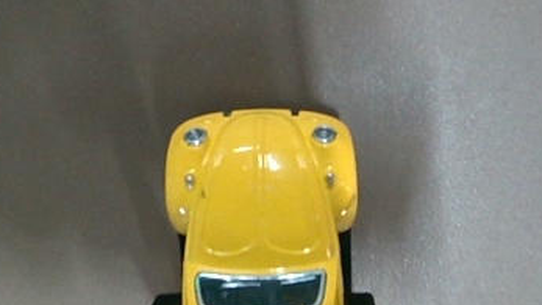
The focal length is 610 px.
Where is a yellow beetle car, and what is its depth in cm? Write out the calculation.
Position in the image: (261, 180)
Edge pixels: (183, 291), (342, 291)
Span in pixels = 342 − 183 = 159 px
Real span ≈ 3.4 cm
Distance from the camera = focal length × real span ÷ span in pixels = 610 × 3.4 ÷ 159 = 13.0 cm
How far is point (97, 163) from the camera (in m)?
0.161
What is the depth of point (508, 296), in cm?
17.0
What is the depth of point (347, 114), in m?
0.160
